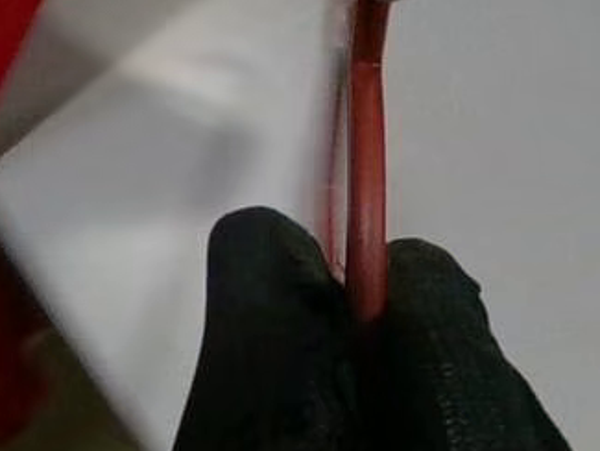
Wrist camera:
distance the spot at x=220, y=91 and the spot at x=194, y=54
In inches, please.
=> 0.8
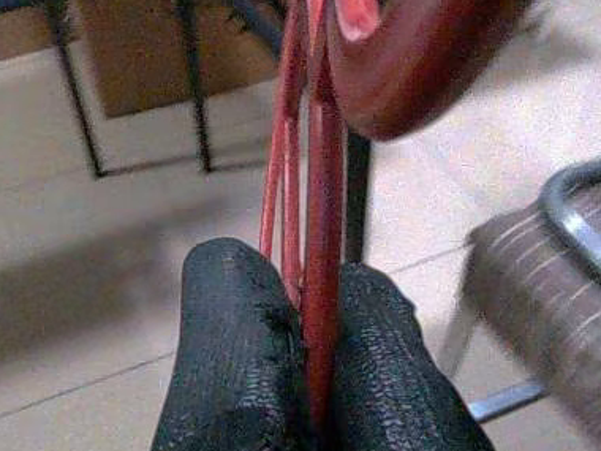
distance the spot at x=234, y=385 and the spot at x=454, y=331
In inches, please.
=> 28.8
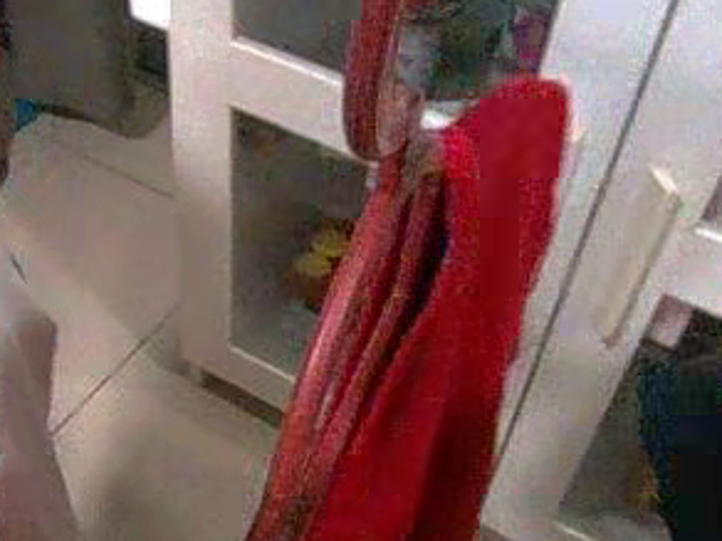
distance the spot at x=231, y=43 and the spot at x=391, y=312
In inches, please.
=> 26.0
